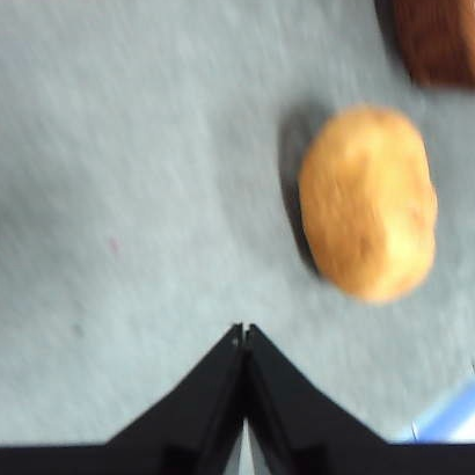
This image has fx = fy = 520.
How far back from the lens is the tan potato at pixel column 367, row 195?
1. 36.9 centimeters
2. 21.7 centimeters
2
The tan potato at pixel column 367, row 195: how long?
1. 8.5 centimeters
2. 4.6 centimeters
1
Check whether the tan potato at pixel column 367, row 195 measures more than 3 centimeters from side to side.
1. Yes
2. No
1
